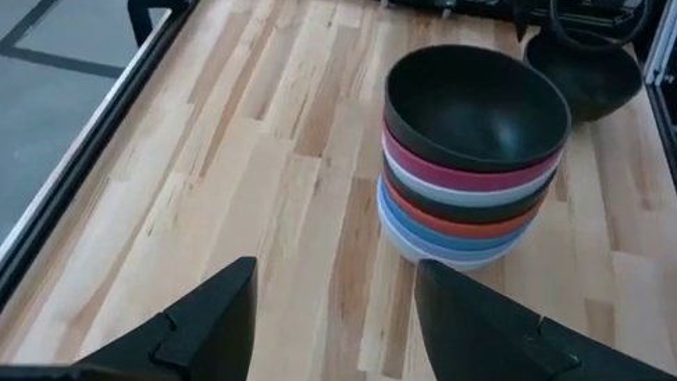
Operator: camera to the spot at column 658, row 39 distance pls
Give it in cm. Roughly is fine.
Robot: 74 centimeters
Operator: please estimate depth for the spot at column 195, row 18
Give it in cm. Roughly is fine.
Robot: 74 centimeters
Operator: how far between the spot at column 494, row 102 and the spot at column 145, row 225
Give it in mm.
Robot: 391 millimeters
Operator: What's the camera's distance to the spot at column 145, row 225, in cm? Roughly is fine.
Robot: 50 centimeters
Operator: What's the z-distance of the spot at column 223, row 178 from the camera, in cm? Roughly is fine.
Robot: 55 centimeters
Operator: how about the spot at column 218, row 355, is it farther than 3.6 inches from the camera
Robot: no
